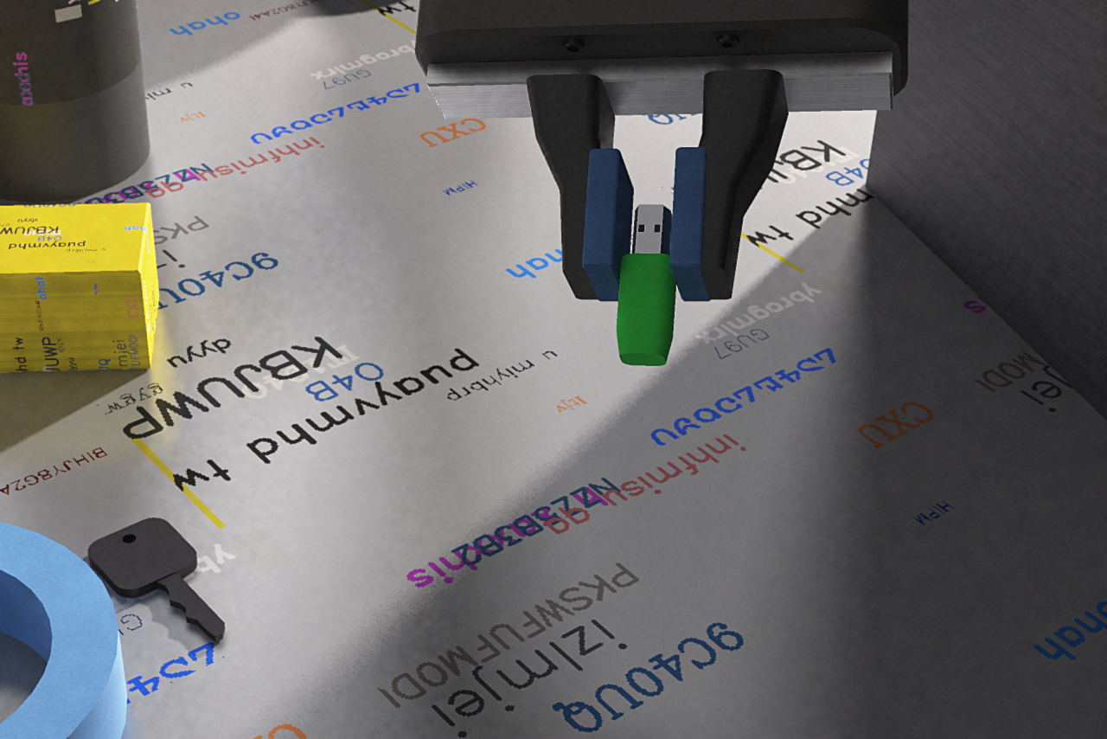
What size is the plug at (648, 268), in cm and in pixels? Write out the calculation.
Real size ≈ 3.6 cm
Opposite edges: (642, 365), (653, 205)
Apparent size = √((653 − 642)² + (365 − 205)²) = 160 px
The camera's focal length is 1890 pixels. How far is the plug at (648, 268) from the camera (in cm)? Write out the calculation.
Distance from the camera = focal length × real size ÷ apparent size = 1890 × 3.6 ÷ 160 = 42.5 cm
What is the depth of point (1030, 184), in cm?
62.7
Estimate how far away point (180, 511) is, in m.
0.557
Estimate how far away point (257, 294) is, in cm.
65.3
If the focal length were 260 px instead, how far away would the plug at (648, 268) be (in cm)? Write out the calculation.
Distance from the camera = focal length × real size ÷ apparent size = 260 × 3.6 ÷ 160 = 5.8 cm
